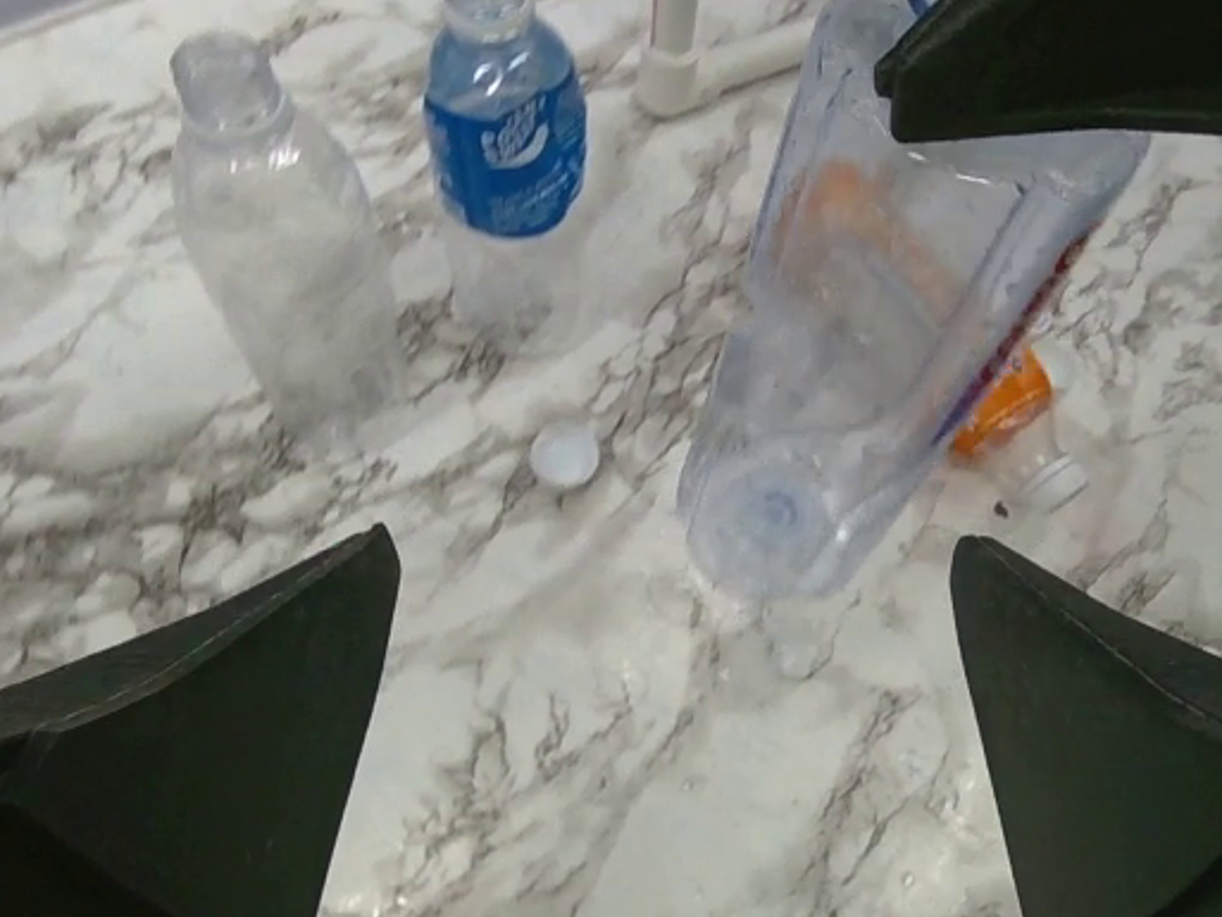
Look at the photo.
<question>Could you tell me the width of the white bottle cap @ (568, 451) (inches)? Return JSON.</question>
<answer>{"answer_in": 1.3}</answer>
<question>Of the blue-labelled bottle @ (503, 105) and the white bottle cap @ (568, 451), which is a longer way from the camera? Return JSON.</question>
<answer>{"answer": "white bottle cap"}</answer>
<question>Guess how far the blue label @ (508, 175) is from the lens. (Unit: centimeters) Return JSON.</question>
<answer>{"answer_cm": 36.2}</answer>
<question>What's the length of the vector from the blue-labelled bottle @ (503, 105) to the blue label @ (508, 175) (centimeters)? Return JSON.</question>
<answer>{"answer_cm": 2.9}</answer>
